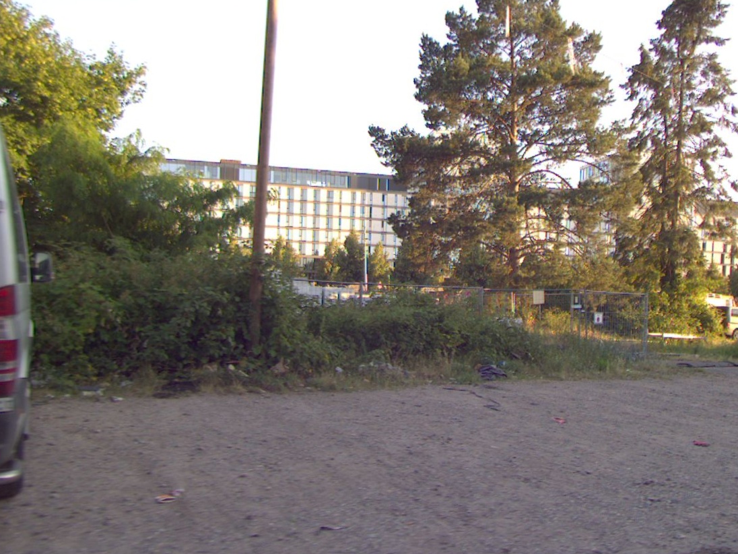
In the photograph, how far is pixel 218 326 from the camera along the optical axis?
1002 cm

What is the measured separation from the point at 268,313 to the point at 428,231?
21.3 meters

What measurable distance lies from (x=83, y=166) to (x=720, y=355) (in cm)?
1796

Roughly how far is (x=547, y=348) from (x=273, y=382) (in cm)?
734

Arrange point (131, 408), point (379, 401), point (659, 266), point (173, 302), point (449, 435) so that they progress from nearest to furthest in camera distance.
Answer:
1. point (449, 435)
2. point (131, 408)
3. point (379, 401)
4. point (173, 302)
5. point (659, 266)

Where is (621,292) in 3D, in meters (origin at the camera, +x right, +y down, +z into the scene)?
(12.48, 0.76, 32.36)

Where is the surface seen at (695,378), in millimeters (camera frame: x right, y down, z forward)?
(6491, 1933, 12847)

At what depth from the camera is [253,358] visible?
395 inches

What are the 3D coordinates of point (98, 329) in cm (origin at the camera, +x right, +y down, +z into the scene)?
(-375, 71, 933)

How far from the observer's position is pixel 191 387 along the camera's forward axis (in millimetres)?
8917

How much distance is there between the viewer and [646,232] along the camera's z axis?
3765 centimetres

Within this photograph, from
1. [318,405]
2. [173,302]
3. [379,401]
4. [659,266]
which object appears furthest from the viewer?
[659,266]

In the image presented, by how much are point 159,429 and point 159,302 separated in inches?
160

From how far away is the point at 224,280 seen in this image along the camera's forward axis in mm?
10500

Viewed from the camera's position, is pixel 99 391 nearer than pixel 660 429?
No

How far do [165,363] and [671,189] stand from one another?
3406cm

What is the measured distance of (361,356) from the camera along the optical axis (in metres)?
11.2

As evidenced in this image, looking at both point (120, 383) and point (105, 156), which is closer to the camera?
point (120, 383)

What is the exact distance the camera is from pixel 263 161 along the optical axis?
1042cm

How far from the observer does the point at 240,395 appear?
8574mm

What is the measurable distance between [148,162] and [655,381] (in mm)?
13836

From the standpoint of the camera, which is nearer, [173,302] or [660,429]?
[660,429]

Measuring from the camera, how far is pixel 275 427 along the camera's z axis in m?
6.80
